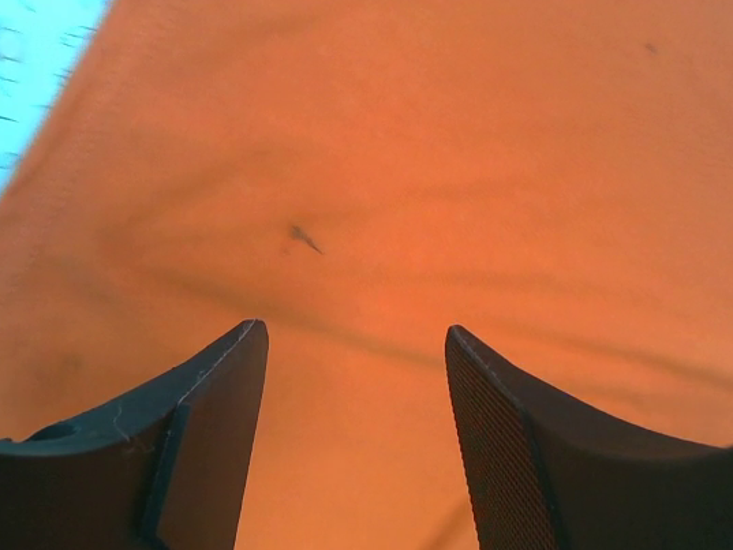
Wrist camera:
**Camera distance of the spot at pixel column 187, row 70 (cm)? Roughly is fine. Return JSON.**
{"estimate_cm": 19}

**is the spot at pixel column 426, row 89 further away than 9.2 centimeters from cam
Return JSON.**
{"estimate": true}

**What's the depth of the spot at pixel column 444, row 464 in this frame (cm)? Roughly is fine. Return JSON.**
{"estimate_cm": 25}

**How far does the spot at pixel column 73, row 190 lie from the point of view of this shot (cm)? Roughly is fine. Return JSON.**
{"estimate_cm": 18}

